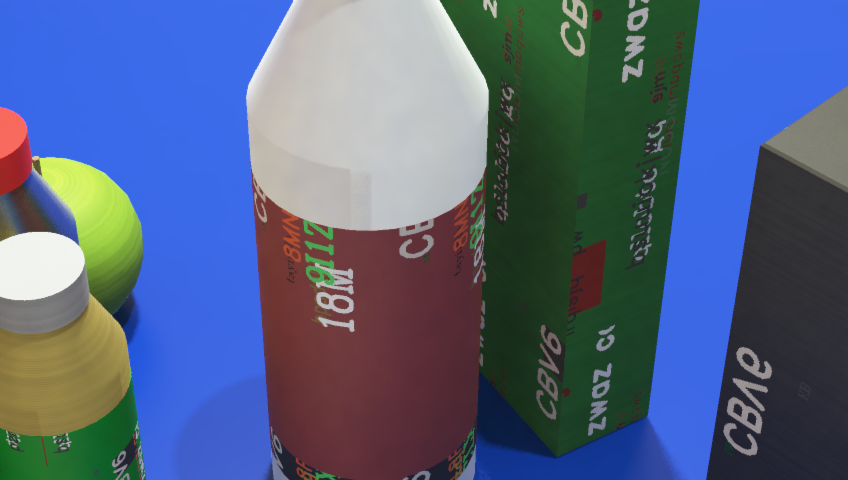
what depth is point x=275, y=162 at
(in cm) about 48.8 cm
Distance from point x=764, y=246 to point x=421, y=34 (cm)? about 10.8 cm
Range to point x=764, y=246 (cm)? about 47.1 cm
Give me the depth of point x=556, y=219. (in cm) about 54.5 cm
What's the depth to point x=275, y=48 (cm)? about 48.7 cm
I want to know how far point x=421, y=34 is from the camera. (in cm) about 47.3 cm
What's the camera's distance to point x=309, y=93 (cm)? about 47.5 cm
